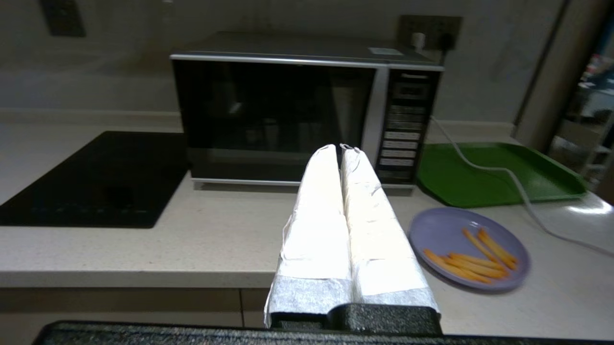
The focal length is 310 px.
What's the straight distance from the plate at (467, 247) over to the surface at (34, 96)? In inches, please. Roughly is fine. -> That's roughly 48in.
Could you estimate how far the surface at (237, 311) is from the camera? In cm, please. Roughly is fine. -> The surface at (237, 311) sits about 52cm away.
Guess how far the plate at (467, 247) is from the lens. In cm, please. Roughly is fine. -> 55cm.
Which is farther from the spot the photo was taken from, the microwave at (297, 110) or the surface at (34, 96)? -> My answer is the surface at (34, 96).
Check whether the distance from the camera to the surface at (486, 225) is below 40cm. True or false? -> False.
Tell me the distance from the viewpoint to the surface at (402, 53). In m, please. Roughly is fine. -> It's about 0.61m away.
